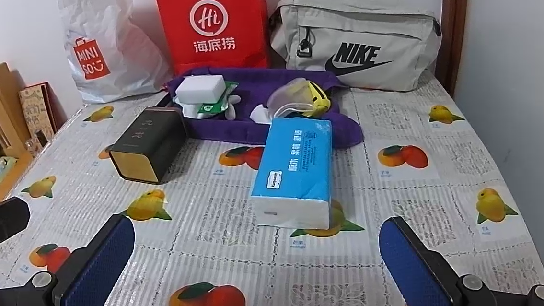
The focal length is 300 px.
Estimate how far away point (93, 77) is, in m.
0.61
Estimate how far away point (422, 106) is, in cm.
53.1
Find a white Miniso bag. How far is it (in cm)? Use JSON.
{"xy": [113, 61], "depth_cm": 58.4}
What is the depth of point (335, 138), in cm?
44.9
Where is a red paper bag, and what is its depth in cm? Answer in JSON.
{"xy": [212, 7], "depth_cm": 58.9}
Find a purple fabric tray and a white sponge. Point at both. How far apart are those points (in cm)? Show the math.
Purple fabric tray: pixel (255, 83), depth ≈ 64.3 cm
White sponge: pixel (196, 89), depth ≈ 52.2 cm
Difference across the image ≈ 10.9 cm
Depth difference = 64.3 - 52.2 = 12.1 cm
Straight-line distance = √(difference across the image² + depth difference²) = √(10.9² + 12.1²) = 16.3 cm
